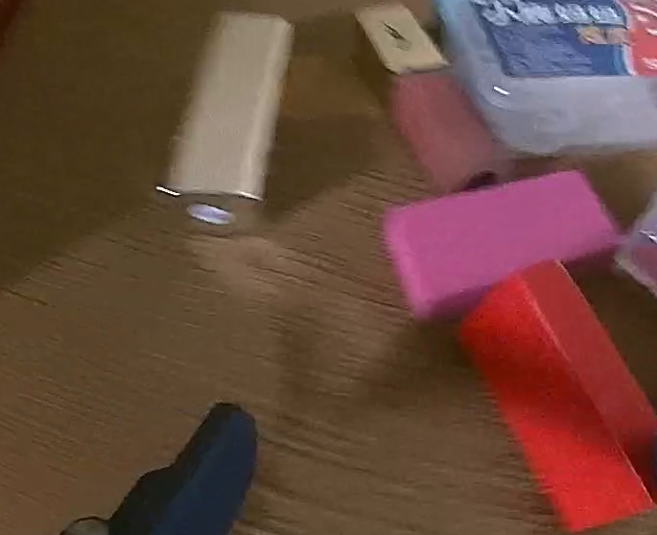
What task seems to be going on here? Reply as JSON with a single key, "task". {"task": "picking up or sorting objects on a table"}
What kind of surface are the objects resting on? They are resting on a brown surface that looks like wood.
The red block located at (558,387) and the magenta block located at (501,238): how much farther off is the second one? Tell me briefly. Approximately 3.0 cm.
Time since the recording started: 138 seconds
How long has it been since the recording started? 138 seconds
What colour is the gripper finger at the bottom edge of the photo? Dark blue to black
What distance is there between the red block located at (558,387) and the pink cylinder located at (443,133)? Tell me briefly. They're about 8.9 cm apart.
